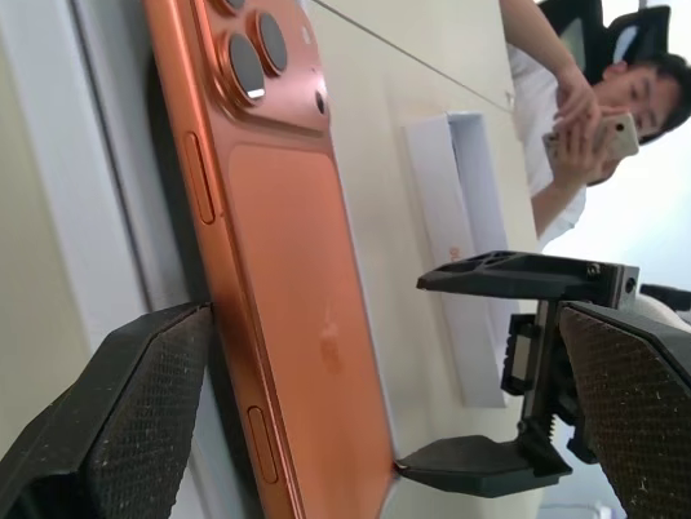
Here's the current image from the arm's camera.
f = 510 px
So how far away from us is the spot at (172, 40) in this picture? 0.104m
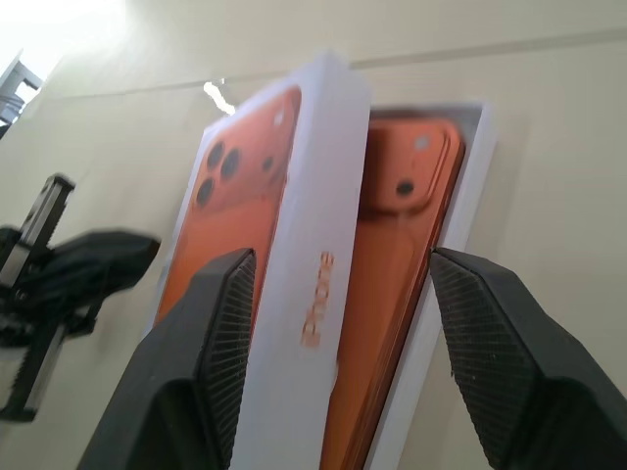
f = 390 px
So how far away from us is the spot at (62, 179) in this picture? 0.219m
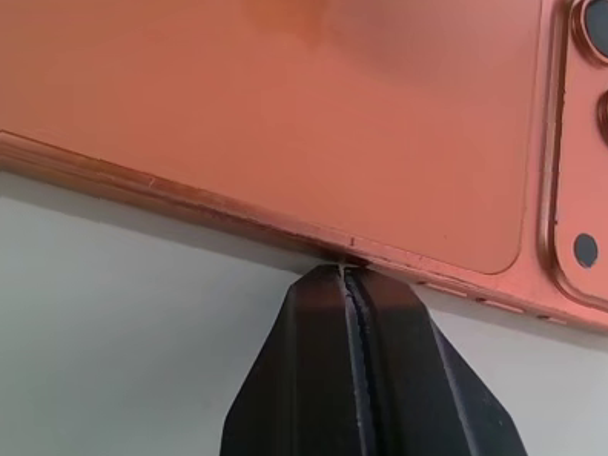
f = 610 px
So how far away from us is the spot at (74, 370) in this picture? 0.086m
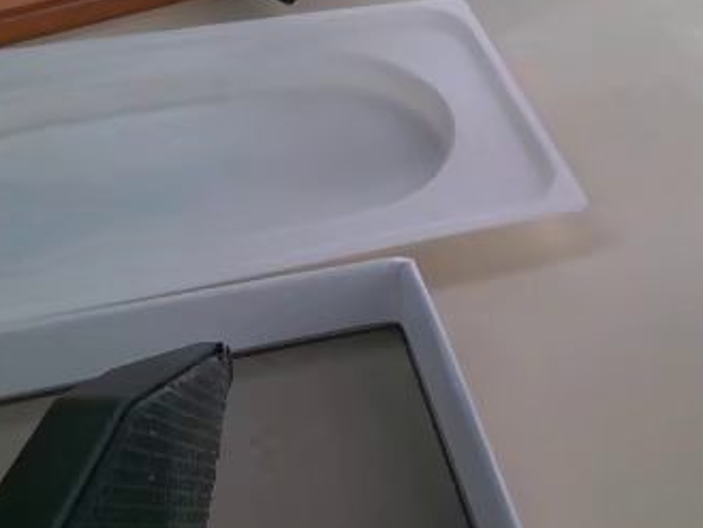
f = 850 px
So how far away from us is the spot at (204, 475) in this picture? 0.093m
